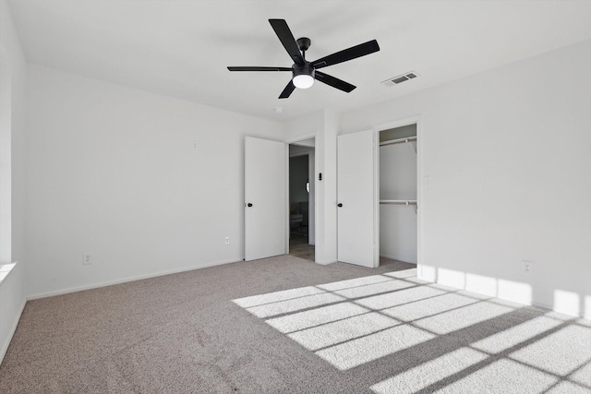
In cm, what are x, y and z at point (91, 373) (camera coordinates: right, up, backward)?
(-124, -107, -167)

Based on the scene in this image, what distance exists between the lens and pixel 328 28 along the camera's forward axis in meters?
2.26

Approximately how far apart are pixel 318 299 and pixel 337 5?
8.50 feet

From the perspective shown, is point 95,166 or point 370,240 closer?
point 95,166

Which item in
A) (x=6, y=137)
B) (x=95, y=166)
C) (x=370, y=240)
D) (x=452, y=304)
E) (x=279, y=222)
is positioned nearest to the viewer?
(x=6, y=137)

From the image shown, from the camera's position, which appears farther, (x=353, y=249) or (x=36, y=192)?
(x=353, y=249)

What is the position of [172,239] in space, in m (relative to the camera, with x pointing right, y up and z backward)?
(-1.73, -0.60, -3.85)

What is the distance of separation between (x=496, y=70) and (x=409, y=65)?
95cm

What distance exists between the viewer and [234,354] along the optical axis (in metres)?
1.85

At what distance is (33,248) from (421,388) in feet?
12.2

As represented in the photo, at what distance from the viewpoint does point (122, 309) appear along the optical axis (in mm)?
2607

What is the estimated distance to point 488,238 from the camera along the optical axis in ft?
9.82

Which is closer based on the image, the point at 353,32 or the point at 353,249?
the point at 353,32

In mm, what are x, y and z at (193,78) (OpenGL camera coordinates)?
(-1203, 1394, -3236)

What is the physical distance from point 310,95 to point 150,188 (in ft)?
8.21

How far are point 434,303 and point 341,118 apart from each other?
121 inches

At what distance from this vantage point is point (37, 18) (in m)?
2.17

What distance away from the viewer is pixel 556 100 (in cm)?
258

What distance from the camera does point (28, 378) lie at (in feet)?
5.32

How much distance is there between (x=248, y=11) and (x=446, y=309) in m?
3.07

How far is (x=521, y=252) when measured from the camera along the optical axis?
9.12ft

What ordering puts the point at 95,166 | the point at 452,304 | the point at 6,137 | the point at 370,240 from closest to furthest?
1. the point at 6,137
2. the point at 452,304
3. the point at 95,166
4. the point at 370,240

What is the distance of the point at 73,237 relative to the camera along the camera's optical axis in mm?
3102
